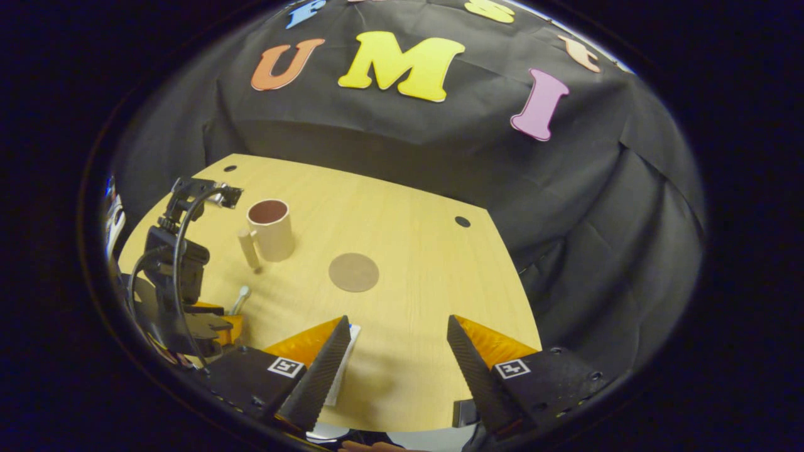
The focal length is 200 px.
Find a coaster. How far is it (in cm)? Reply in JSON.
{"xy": [353, 269], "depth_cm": 36.1}
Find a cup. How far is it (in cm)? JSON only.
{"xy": [266, 236], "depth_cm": 26.9}
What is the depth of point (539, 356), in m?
0.063
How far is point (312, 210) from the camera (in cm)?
46.2
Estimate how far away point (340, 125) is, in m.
0.549
